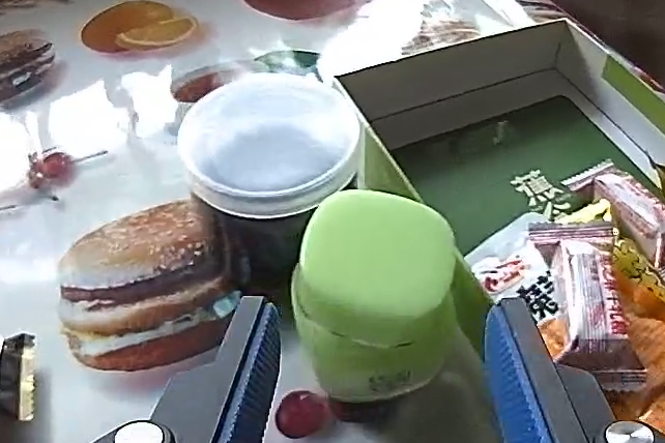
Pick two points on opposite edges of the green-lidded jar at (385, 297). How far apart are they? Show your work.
Real size ≈ 5.0 cm
Endpoints: (291, 299), (453, 296)
Apparent size = √((453 − 291)² + (299 − 296)²) = 162 px
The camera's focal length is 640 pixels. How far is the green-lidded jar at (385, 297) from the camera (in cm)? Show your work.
Distance = focal length × real size ÷ apparent size = 640 × 5.0 ÷ 162 = 19.8 cm
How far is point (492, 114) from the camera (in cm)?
33.9
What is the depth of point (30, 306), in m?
0.241
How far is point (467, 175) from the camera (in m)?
0.306
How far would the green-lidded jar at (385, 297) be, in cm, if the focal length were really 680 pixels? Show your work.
Distance = focal length × real size ÷ apparent size = 680 × 5.0 ÷ 162 = 21.0 cm
